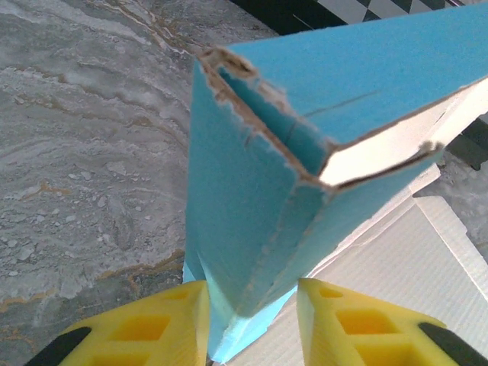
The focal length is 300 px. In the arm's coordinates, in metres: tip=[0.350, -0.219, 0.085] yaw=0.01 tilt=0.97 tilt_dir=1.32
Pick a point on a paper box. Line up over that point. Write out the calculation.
Paper box: at (252, 198)
Going straight down, the gripper lands at: (203, 311)
Gap right in the image ≈ -0.019 m (measured in the arm's xy plane; from this camera angle, the point appears right of the landing spot)
Gap up in the image ≈ 0.009 m
Image right, in the arm's axes = (cos(yaw), sin(yaw)) = (cos(0.01), sin(0.01)) = (1.000, 0.010)
Image up, in the arm's axes = (-sin(yaw), cos(yaw)) = (-0.010, 1.000)
Move = gap right * image right + gap up * image up = -0.019 * (1.000, 0.010) + 0.009 * (-0.010, 1.000) = (-0.019, 0.009) m
Target = tip + move = (0.350, -0.219) + (-0.019, 0.009) = (0.331, -0.210) m
Distance to move = sqrt((-0.019)^2 + 0.009^2) = 0.021 m
Lined up before the move (within 0.02 m)? 0.021 >= 0.02, so no
